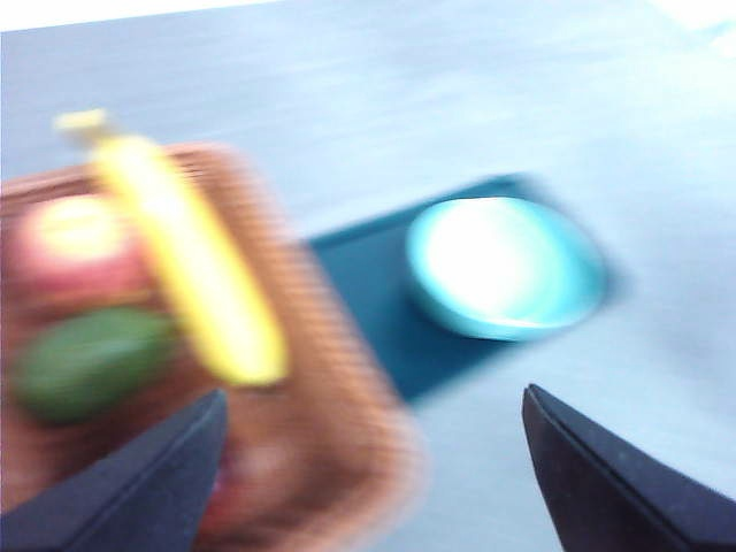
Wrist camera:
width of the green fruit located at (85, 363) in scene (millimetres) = 54
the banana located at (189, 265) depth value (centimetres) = 33.2
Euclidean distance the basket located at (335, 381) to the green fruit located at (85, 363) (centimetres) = 13.3
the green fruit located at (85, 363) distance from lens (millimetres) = 276
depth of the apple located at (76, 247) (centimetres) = 29.8
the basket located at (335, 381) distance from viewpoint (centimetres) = 30.7
